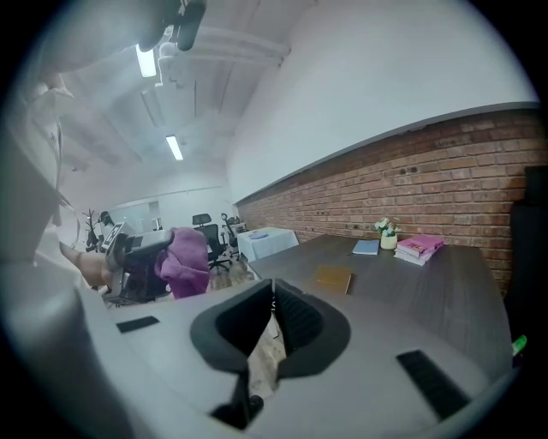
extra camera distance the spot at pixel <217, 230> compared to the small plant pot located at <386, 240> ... 62.9 inches
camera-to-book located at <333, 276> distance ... 18.1 inches
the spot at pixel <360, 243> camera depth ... 30.9 inches
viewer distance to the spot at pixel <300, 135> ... 42.9 inches
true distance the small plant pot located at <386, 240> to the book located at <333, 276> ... 18.2 inches
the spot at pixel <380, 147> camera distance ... 25.4 inches
